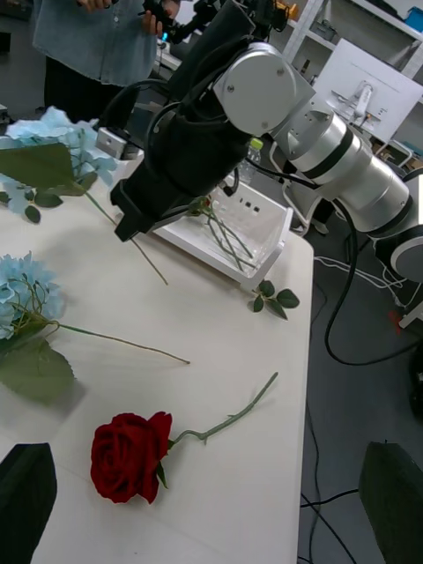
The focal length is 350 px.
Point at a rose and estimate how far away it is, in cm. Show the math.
Pixel: (130, 457)
Opposite edges: (90, 455), (162, 458)
Size in pixels = sqrt((162 - 90)^2 + (458 - 455)^2) = 72 px
Actual size ≈ 7.3 cm
Distance from the camera = focal length * actual size / size in pixels = 350 * 7.3 / 72 = 35.5 cm
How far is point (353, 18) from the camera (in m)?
4.350
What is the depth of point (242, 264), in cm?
78.5
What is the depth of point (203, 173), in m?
0.361
